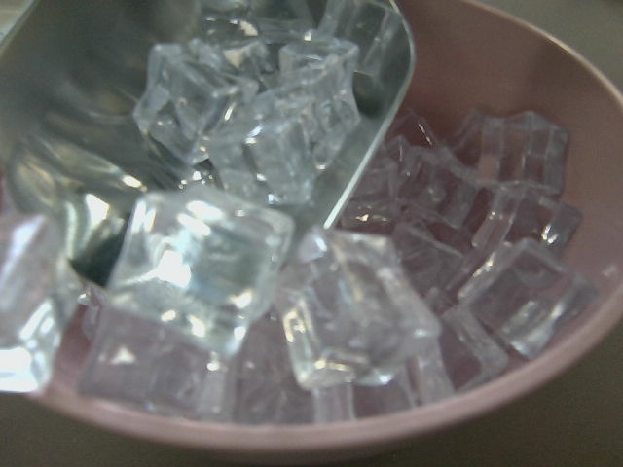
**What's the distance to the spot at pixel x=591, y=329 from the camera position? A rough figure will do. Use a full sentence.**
The depth of the spot at pixel x=591, y=329 is 13 cm.

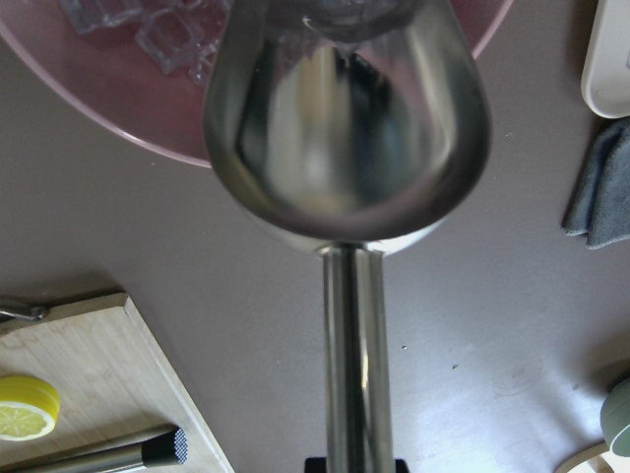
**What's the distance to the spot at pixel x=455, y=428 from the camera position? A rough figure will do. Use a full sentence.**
The depth of the spot at pixel x=455, y=428 is 57 cm.

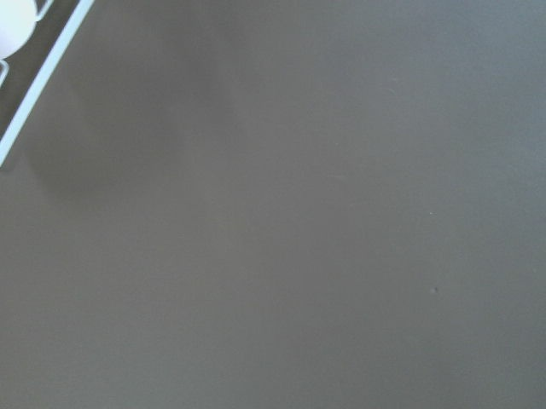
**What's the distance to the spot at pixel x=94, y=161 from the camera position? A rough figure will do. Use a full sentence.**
The depth of the spot at pixel x=94, y=161 is 34 cm.

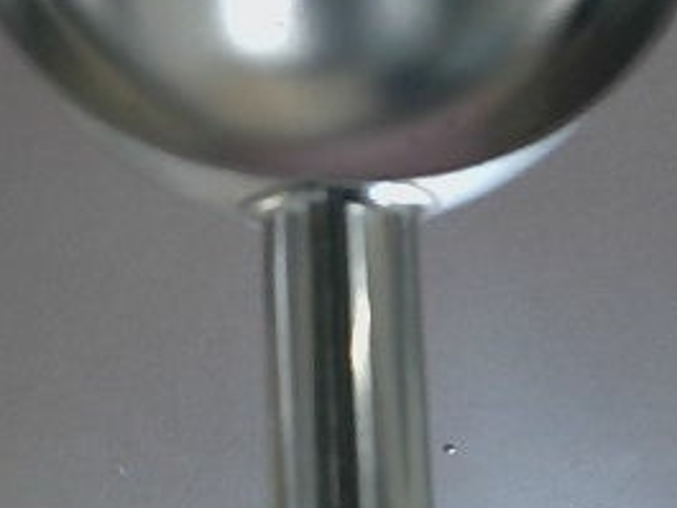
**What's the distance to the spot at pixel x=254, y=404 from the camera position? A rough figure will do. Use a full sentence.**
The depth of the spot at pixel x=254, y=404 is 44 cm.

